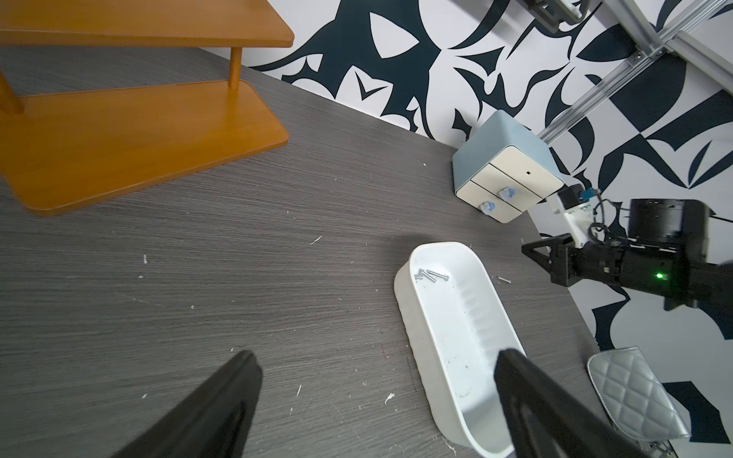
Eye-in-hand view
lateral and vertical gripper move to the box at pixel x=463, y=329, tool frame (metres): right: 0.152 and down: 0.254
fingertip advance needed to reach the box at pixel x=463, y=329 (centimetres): 24.0
